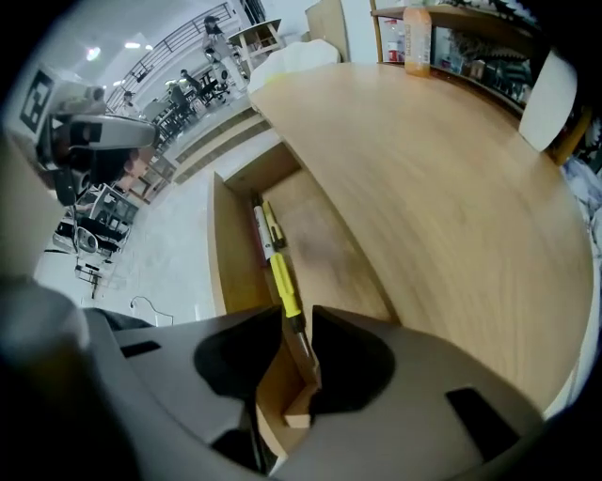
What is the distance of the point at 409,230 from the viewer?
6.8cm

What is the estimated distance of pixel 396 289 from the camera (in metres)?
0.061

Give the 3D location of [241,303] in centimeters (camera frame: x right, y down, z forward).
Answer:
(-6.5, 6.9, 14.1)

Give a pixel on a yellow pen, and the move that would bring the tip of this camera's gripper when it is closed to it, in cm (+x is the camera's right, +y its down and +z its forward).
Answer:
(283, 283), offset (-1.6, 0.4, 7.7)

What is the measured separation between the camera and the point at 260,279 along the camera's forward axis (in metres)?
0.194

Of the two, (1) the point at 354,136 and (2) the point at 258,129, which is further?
(2) the point at 258,129

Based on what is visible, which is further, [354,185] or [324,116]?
[324,116]

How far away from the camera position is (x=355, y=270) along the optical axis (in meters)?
0.169

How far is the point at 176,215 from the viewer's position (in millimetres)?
1008

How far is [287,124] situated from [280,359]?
11.05 inches

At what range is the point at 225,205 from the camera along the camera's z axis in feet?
0.671

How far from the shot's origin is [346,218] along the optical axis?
0.082 meters

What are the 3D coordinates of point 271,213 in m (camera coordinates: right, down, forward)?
(-0.051, -0.046, 0.239)

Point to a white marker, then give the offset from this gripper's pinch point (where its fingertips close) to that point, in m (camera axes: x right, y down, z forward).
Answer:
(261, 236), offset (-0.055, -0.060, 0.113)

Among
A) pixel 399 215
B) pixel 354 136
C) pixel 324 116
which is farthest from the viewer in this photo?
pixel 324 116

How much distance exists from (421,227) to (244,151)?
138.6 cm

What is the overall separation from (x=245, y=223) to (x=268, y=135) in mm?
1240

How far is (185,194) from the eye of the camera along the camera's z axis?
1090 mm

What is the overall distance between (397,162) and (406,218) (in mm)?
46
